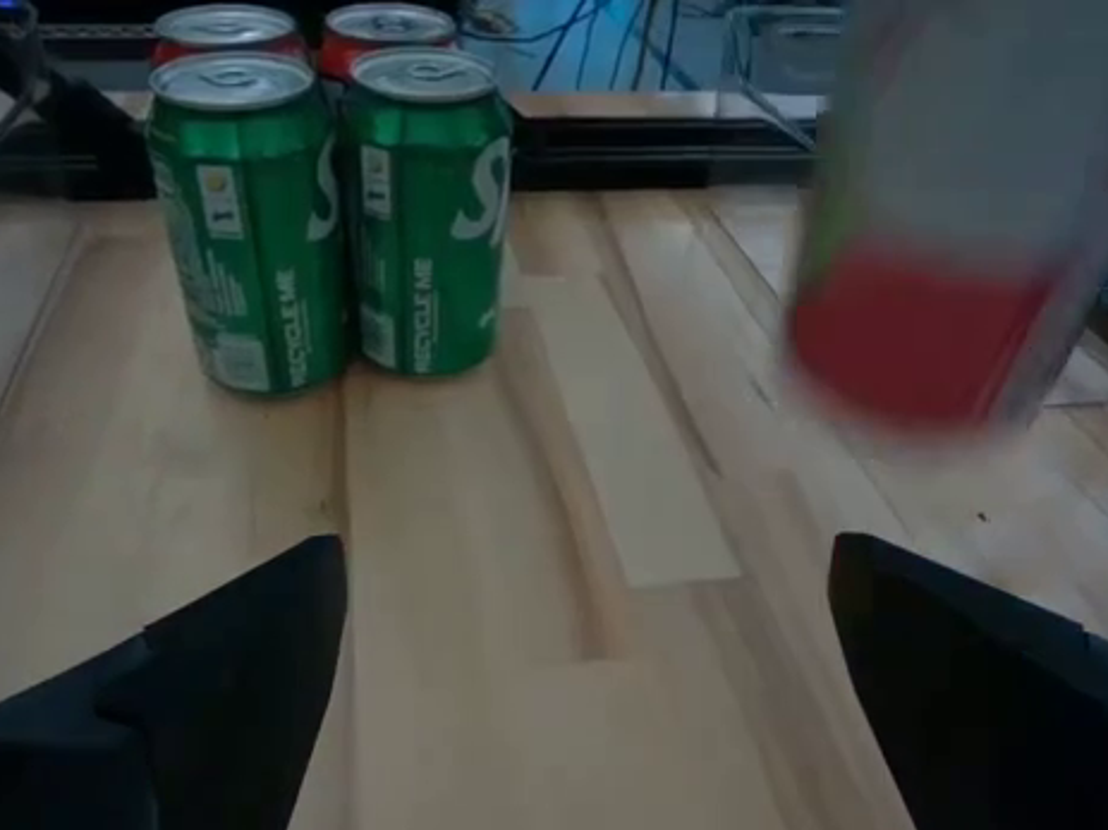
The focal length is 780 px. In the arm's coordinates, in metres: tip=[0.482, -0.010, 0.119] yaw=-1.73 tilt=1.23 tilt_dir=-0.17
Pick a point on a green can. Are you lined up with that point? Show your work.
Green can: pixel (238, 130)
Spot straight below the gripper: below the image
Gap right in the image ≈ -0.095 m
Gap up in the image ≈ 0.184 m
Image right, in the arm's axes = (cos(yaw), sin(yaw)) = (cos(-1.73), sin(-1.73)) = (-0.159, -0.987)
Image up, in the arm's axes = (-sin(yaw), cos(yaw)) = (0.987, -0.159)
Move = gap right × image right + gap up × image up = -0.095 × (-0.159, -0.987) + 0.184 × (0.987, -0.159) = (0.197, 0.065) m
New position = tip + move = (0.482, -0.010) + (0.197, 0.065) = (0.679, 0.055) m
Length of the move = √(0.197² + 0.065²) = 0.207 m
Lined up (within 0.02 m)? 0.207 ≥ 0.02, so no
